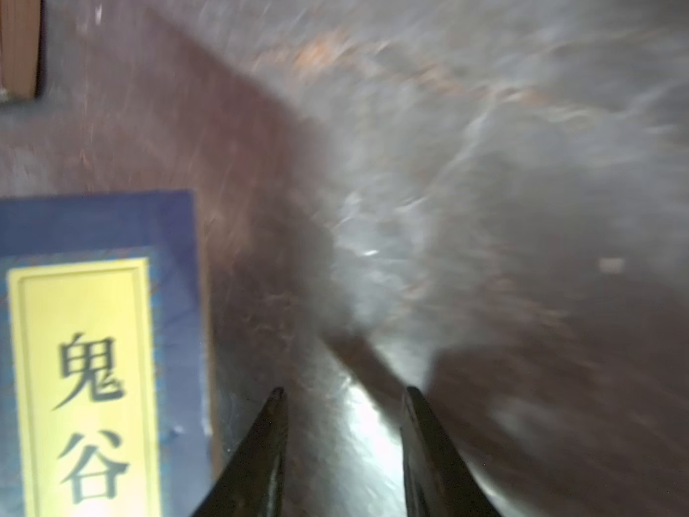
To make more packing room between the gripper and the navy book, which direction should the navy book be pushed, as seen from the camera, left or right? Left.
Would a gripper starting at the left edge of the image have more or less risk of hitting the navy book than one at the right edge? More.
